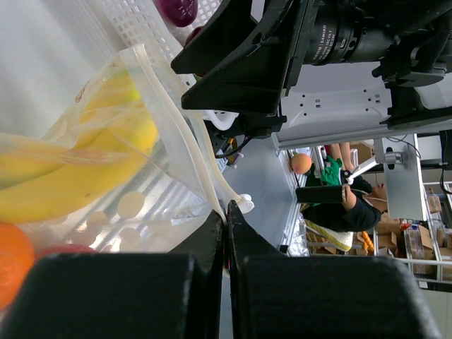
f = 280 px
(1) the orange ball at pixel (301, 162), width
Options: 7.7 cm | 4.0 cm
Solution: 7.7 cm
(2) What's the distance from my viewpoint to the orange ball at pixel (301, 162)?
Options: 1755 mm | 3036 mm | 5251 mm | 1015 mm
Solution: 1015 mm
